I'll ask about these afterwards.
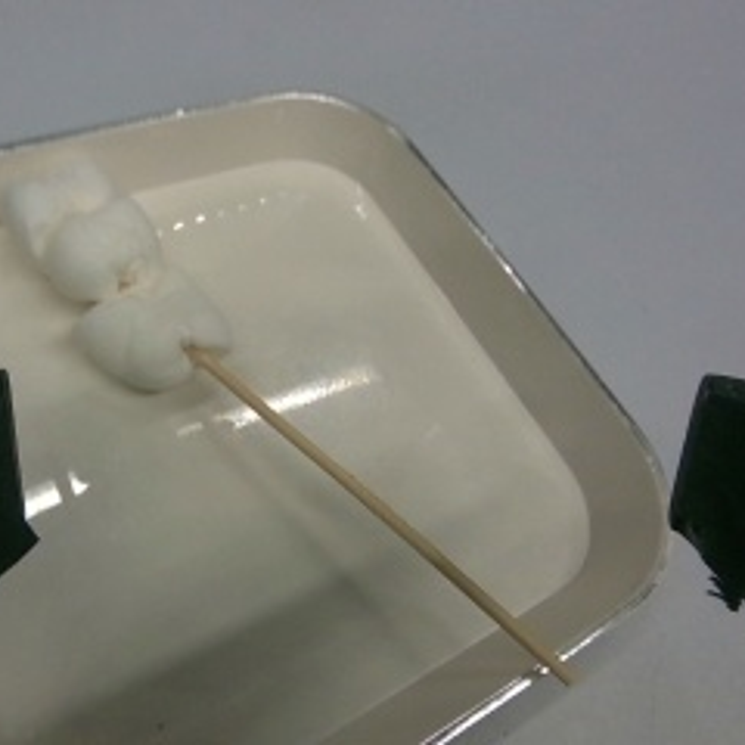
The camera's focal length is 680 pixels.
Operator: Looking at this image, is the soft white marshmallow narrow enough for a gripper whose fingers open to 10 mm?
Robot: Nope
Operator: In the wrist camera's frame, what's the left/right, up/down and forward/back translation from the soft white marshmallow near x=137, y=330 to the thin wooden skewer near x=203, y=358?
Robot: 14 mm to the right, 6 mm down, 1 mm forward
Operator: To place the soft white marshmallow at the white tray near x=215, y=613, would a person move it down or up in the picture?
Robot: Down
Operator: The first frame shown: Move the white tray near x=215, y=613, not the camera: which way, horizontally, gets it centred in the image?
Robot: Right
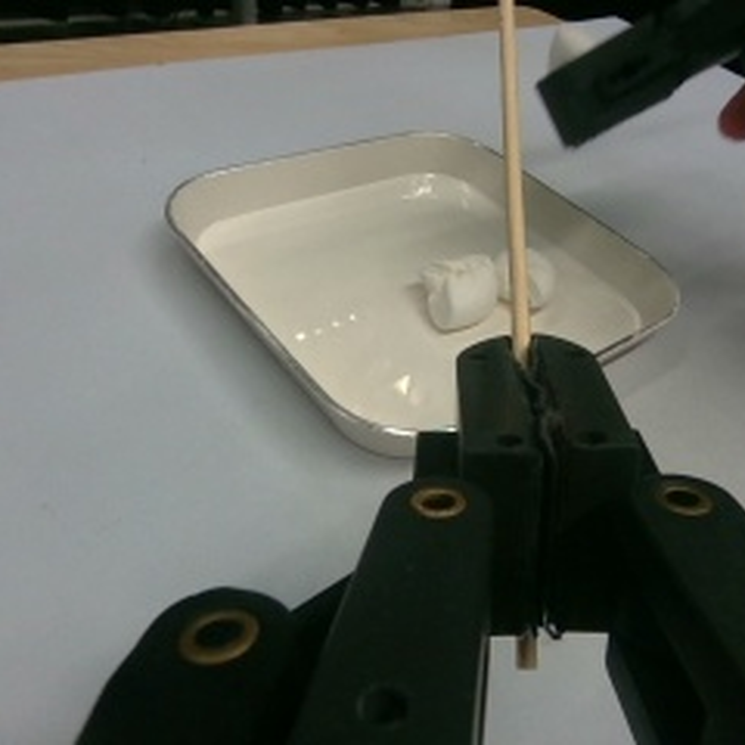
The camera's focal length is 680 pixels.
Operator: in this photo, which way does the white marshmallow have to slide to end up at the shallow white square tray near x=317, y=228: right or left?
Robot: Left
